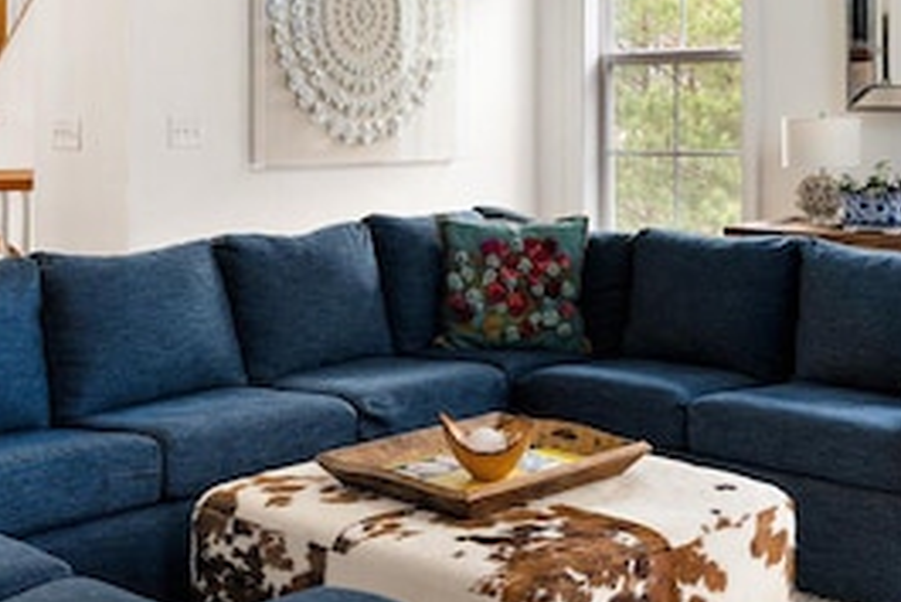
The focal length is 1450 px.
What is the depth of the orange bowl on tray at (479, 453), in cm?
287.7
